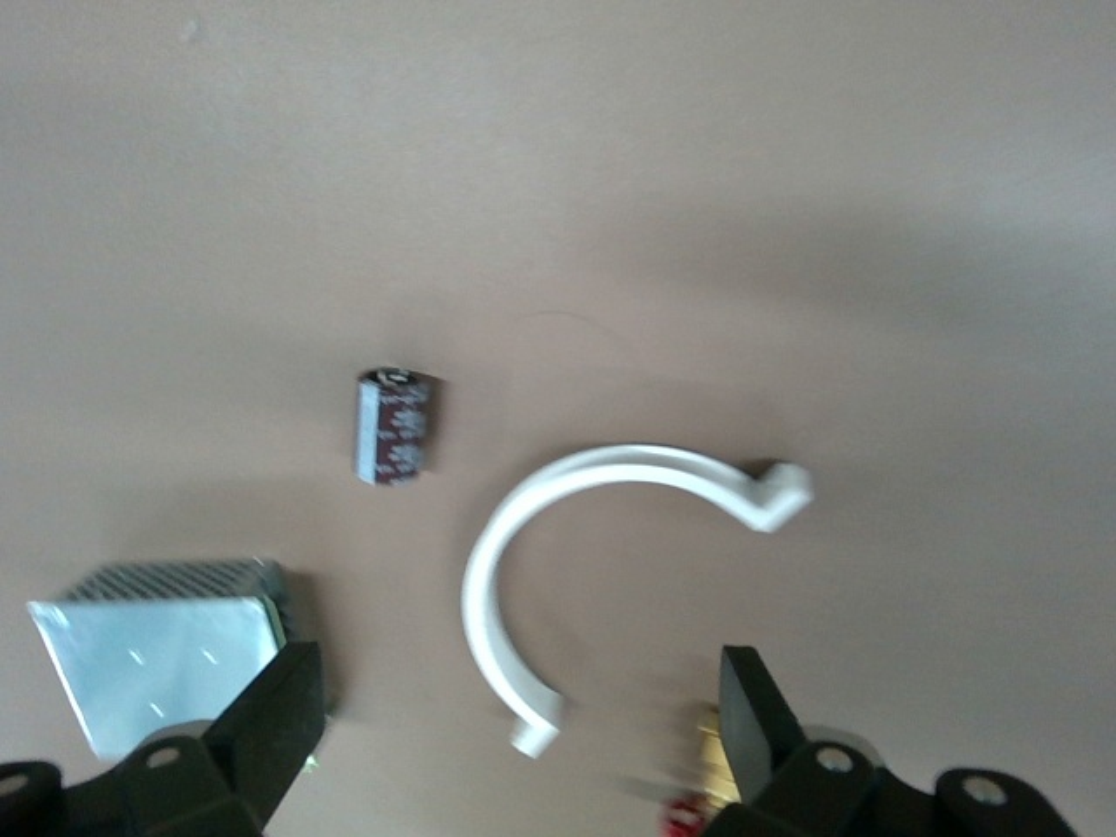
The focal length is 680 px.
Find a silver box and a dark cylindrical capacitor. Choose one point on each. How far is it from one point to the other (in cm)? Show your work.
Silver box: pixel (157, 647), depth: about 33.6 cm
Dark cylindrical capacitor: pixel (396, 426), depth: about 30.1 cm
Gap in the image plane: about 17.1 cm
Depth gap = 33.6 - 30.1 = 3.5 cm
Distance = sqrt(gap in the image plane^2 + depth gap^2) = sqrt(17.1^2 + 3.5^2) = 17.5 cm
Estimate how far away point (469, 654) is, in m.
0.36
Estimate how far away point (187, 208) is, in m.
0.30
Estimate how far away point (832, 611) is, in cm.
32.3
